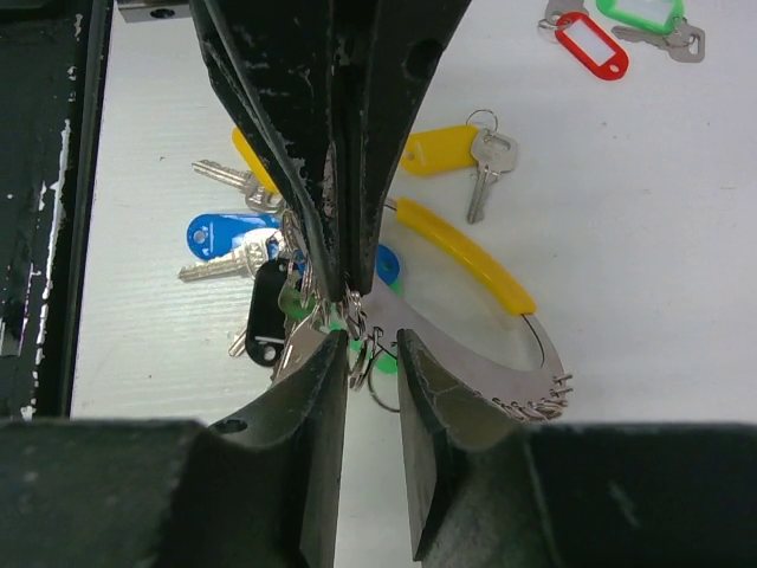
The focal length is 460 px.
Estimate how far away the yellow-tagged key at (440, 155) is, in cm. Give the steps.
True size ≈ 2.2 cm
Endpoints: (436, 130), (443, 170)
Apparent size = √((443 - 436)² + (170 - 130)²) = 41 px
Distance = focal length · true size / apparent size = 460 · 2.2 / 41 = 24.7 cm
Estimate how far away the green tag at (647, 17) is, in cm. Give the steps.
True size ≈ 4.1 cm
Endpoints: (608, 17), (681, 17)
Apparent size = 681 - 608 = 73 px
Distance = focal length · true size / apparent size = 460 · 4.1 / 73 = 25.8 cm
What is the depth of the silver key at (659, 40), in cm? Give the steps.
True size ≈ 4.6 cm
Endpoints: (625, 40), (704, 40)
Apparent size = 704 - 625 = 79 px
Distance = focal length · true size / apparent size = 460 · 4.6 / 79 = 26.8 cm
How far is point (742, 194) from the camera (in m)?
0.24
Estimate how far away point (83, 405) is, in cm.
20.0
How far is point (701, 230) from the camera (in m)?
0.23
